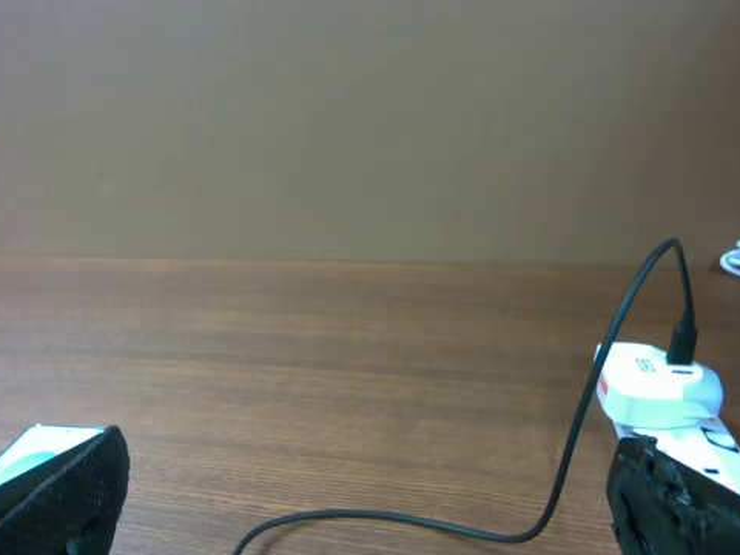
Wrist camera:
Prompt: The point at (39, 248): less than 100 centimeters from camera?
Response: Yep.

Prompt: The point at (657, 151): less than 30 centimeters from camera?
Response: Nope.

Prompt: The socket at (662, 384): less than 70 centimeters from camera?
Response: Yep.

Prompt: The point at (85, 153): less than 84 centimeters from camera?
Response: Yep.

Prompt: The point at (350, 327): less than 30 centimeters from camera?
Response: Nope.

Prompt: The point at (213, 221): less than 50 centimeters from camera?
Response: Nope.

